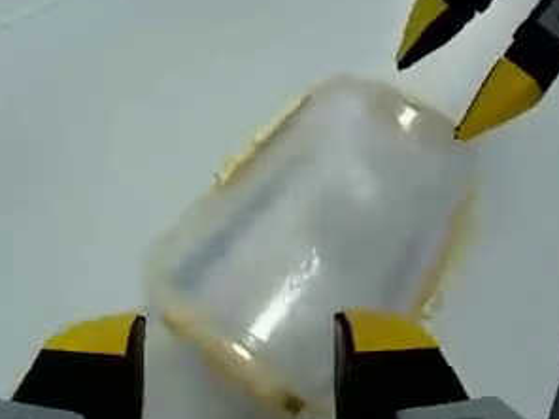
**i need the depth for pixel column 76, row 161
I need it in millimetres. Format: JSON**
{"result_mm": 247}

**How far is pixel column 425, row 327 from where the picture was taken (millimetres)? Format: JSON**
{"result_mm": 236}

**How far away from the viewer does pixel column 25, row 259 sit (millimetres)? Format: JSON**
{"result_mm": 206}

**I'm wondering how far pixel column 425, row 327 is from pixel column 76, row 161. I need it in millimetres. Format: JSON**
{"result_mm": 254}

